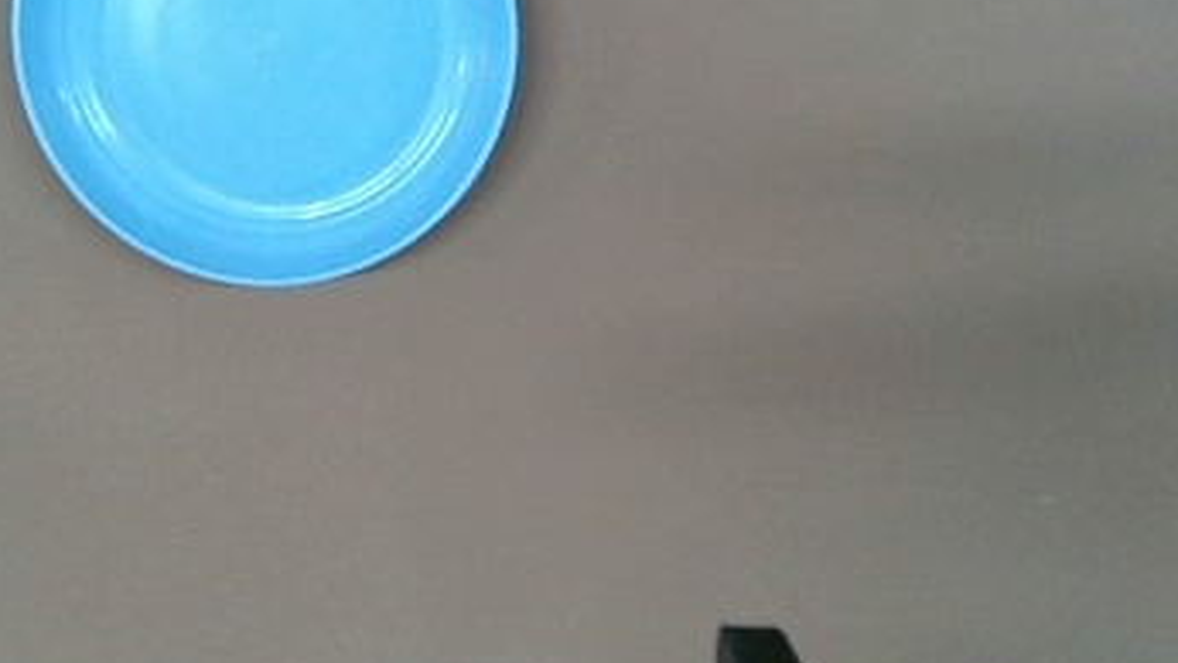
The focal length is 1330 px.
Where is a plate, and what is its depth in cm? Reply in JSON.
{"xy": [271, 35], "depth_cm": 53.6}
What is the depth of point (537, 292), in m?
0.562
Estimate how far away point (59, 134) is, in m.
0.535
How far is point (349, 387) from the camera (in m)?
0.573
